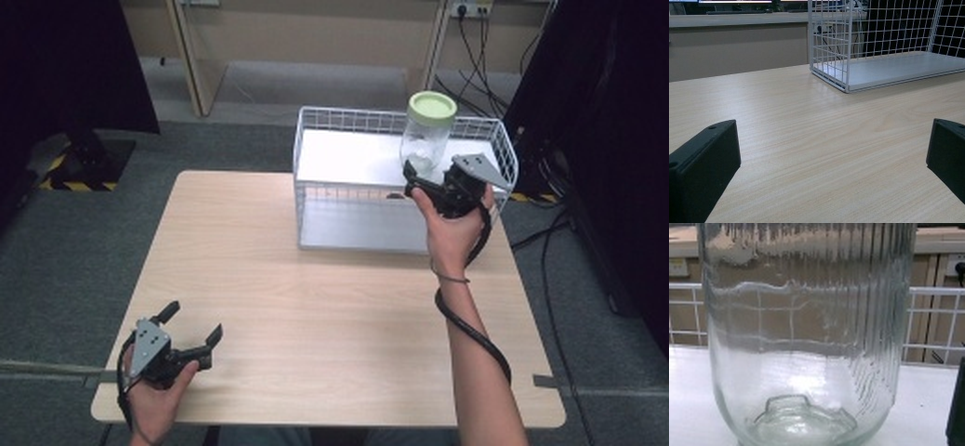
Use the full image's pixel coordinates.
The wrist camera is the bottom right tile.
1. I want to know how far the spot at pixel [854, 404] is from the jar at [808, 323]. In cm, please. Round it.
Estimated: 4 cm.
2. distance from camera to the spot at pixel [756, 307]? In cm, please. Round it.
Approximately 12 cm.
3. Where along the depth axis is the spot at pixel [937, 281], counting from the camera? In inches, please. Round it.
The camera is 57 in from the spot at pixel [937, 281].
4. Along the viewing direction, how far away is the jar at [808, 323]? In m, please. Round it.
It's roughly 0.12 m from the lens.
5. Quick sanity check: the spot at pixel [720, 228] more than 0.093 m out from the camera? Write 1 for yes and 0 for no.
1
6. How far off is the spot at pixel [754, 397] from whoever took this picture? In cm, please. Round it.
The spot at pixel [754, 397] sits about 13 cm away.
